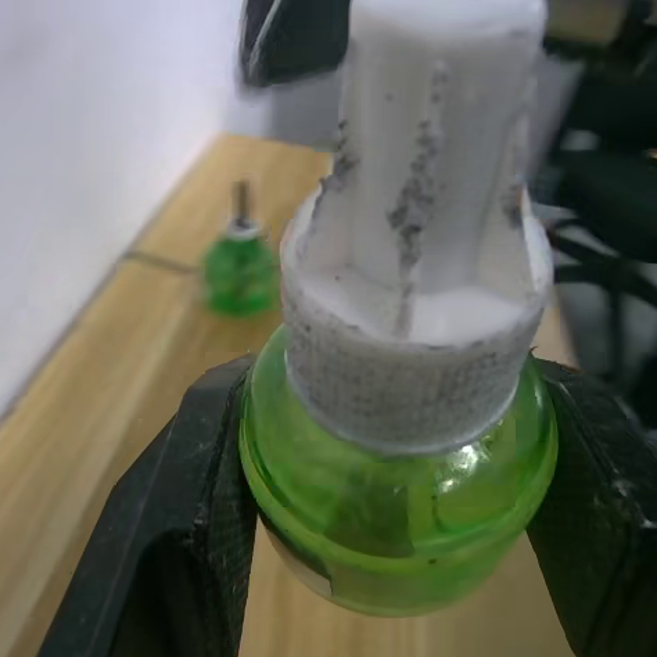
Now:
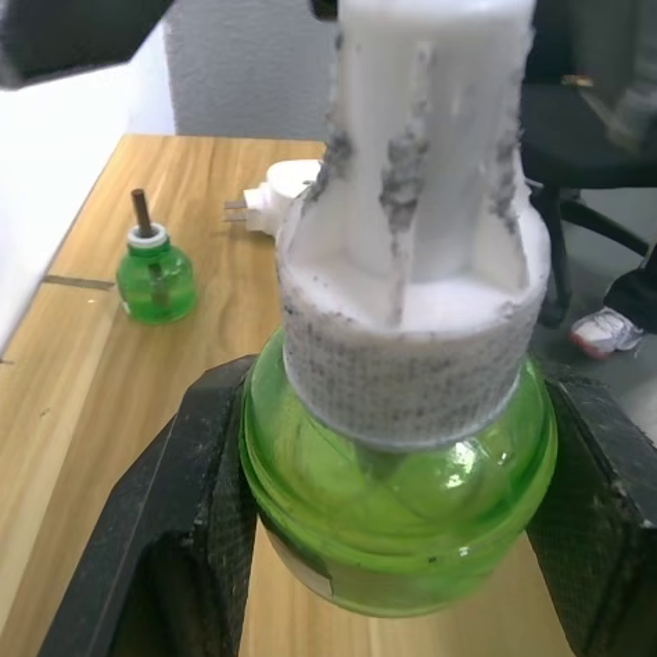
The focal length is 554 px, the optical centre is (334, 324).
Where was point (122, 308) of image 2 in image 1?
[198, 296]
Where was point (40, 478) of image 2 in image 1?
[98, 448]
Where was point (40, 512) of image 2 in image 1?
[93, 481]
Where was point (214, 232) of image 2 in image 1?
hidden
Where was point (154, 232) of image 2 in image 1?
[248, 227]
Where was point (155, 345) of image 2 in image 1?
[226, 338]
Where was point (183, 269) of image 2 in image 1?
[268, 268]
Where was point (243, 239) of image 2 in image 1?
hidden
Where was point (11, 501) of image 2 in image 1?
[67, 464]
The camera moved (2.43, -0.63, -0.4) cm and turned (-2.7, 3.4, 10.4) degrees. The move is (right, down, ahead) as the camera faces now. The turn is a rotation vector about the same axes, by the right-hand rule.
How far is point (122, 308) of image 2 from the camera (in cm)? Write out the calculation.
In image 1: (198, 296)
Lens distortion: small
Without the rotation = (198, 296) rotated by (2.7, -3.4, -10.4) degrees = (157, 298)
Parallax in x = 157 - 122 = 35 px
Pixels from centre = 157 - 334 = -177 px
Depth = (focal length * move right - pixels from centre * move ahead) / parallax = (554 * 2.43 - (-177) * (-0.4)) / 35 = (1346.22 - 70.8) / 35 = 1275.42 / 35 = 36.4 cm
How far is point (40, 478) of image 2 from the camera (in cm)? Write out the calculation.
In image 1: (98, 448)
Lens distortion: small
Without the rotation = (98, 448) rotated by (2.7, -3.4, -10.4) degrees = (86, 468)
Parallax in x = 86 - 40 = 46 px
Pixels from centre = 86 - 334 = -248 px
Depth = (focal length * move right - pixels from centre * move ahead) / parallax = (554 * 2.43 - (-248) * (-0.4)) / 46 = (1346.22 - 99.2) / 46 = 1247.02 / 46 = 27.1 cm
